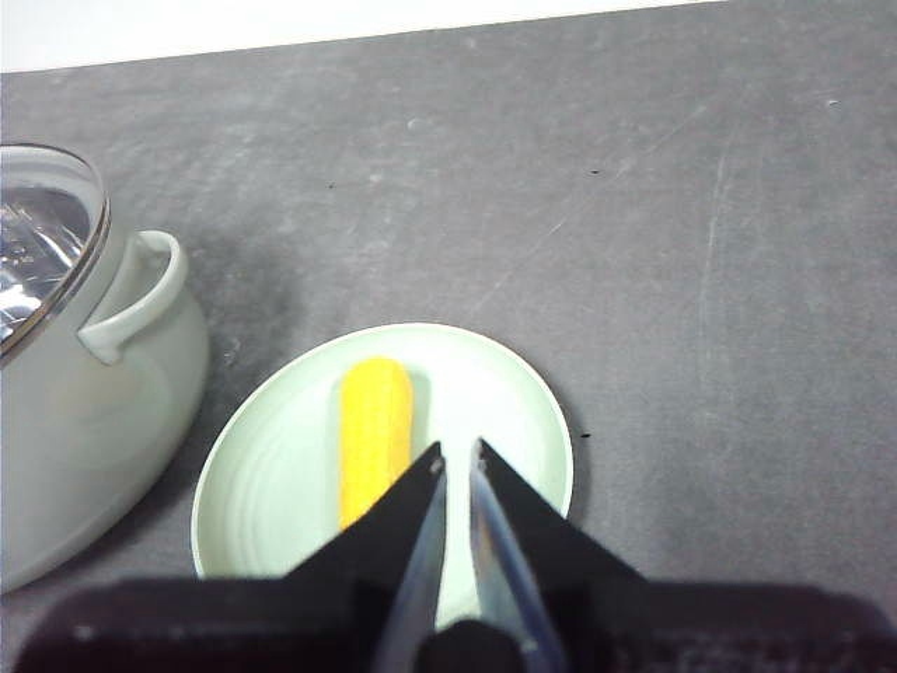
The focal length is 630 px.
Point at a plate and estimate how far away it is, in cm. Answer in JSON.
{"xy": [266, 477], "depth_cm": 36.3}
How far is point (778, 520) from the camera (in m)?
0.307
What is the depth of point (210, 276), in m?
0.499
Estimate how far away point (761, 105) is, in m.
0.528
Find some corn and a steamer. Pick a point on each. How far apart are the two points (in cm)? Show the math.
Corn: at (374, 435), depth ≈ 32.9 cm
Steamer: at (84, 407), depth ≈ 30.2 cm
Difference in the image plane ≈ 13.5 cm
Depth difference = 32.9 - 30.2 = 2.7 cm
Total distance = sqrt(difference in the image plane^2 + depth difference^2) = sqrt(13.5^2 + 2.7^2) = 13.8 cm
